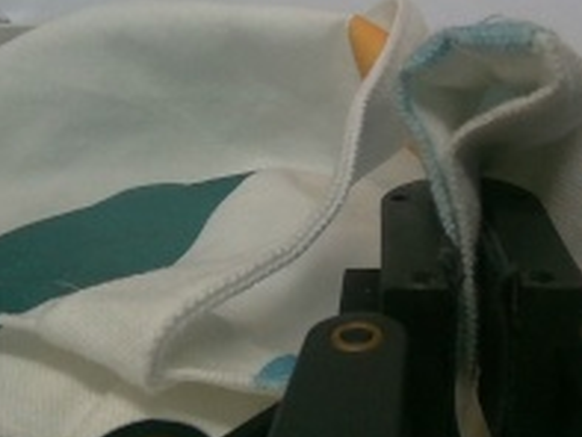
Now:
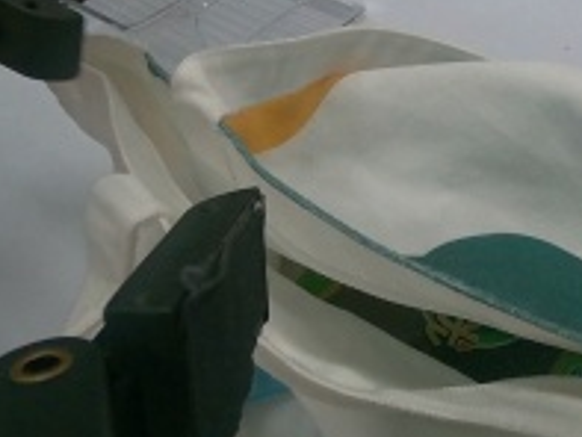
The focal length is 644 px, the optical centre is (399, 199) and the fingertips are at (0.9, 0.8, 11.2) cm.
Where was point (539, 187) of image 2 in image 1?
[146, 131]
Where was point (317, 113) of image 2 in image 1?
out of view
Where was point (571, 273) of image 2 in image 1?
[166, 203]
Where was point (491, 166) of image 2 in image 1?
[93, 128]
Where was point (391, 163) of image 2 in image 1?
out of view
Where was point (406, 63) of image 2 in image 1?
out of view
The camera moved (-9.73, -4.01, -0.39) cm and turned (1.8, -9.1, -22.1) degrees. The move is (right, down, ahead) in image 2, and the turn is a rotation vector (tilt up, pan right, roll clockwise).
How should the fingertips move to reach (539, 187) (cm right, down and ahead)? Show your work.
In image 1: (146, 131)
Lens distortion: small
With the camera's turn undone = (146, 131) rotated by (-1.8, 9.1, 22.1) degrees = (294, 87)
Disparity in x = 294 − 539 = -245 px
Pixels from centre = 294 − 399 = -105 px
Depth = (focal length × move right − pixels from centre × move ahead) / disparity = (644 × (-9.73) − (-105) × (-0.39)) / (-245) = (-6266.12 − 40.95) / (-245) = -6307.07 / (-245) = 25.7 cm
Right of the camera = (x − centre x) × depth / focal length = (539 − 399) × 25.7 / 644 = 5.6 cm
Down from the camera = (y − centre y) × depth / focal length = (187 − 199) × 25.7 / 644 = -0.5 cm
Offset = (right, down, depth) − fingertips = (5.6, -0.5, 25.7) − (0.9, 0.8, 11.2) = (4.7, -1.3, 14.5) cm
Would the fingertips close on that exact spot? no
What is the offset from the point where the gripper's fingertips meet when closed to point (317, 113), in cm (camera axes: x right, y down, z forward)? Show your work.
In image 1: out of view, so can't triangulate
Estimated depth ≈ 27.6 cm
Right of the camera = (x − centre x) × depth / focal length = (317 − 399) × 27.6 / 644 = -3.5 cm
Down from the camera = (y − centre y) × depth / focal length = (113 − 199) × 27.6 / 644 = -3.7 cm
Offset = (right, down, depth) − fingertips = (-3.5, -3.7, 27.6) − (0.9, 0.8, 11.2) = (-4.4, -4.5, 16.4) cm
Would the fingertips close on that exact spot? no
